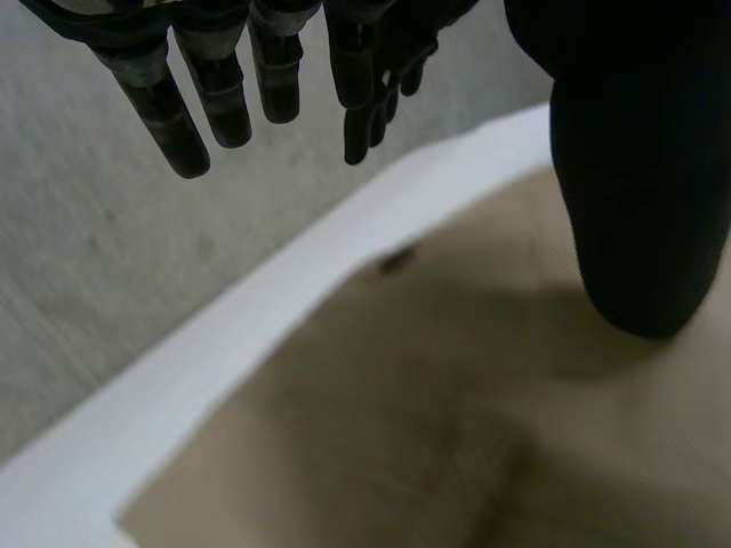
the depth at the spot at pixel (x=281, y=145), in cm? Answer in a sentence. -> Measured from the camera, the spot at pixel (x=281, y=145) is 70.8 cm away.
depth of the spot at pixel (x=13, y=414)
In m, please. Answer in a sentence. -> Along the camera's viewing axis, the spot at pixel (x=13, y=414) is 0.495 m out.
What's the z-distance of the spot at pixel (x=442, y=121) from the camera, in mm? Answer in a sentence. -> In camera coordinates, the spot at pixel (x=442, y=121) has a depth of 947 mm.
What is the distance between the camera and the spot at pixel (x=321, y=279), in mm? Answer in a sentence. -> The spot at pixel (x=321, y=279) appears at a camera distance of 484 mm.
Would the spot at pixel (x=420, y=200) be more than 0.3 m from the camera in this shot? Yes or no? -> Yes.
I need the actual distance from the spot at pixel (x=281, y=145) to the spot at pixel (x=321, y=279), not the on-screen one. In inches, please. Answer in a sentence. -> The 3D distance between the spot at pixel (x=281, y=145) and the spot at pixel (x=321, y=279) comes to 12.6 in.
